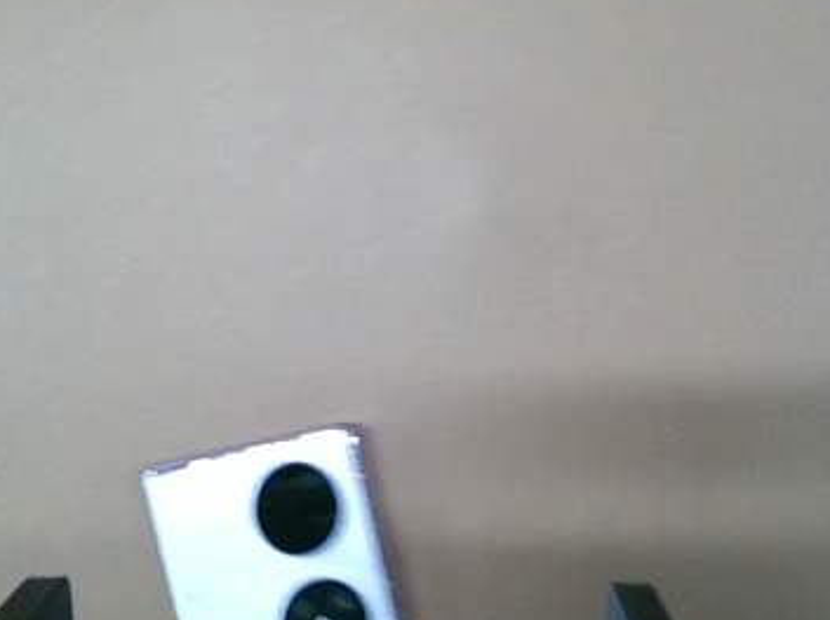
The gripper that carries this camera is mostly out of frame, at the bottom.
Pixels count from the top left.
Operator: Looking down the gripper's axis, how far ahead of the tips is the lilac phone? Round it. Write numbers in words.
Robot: Fourteen centimetres.
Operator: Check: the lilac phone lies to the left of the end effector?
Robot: Yes.
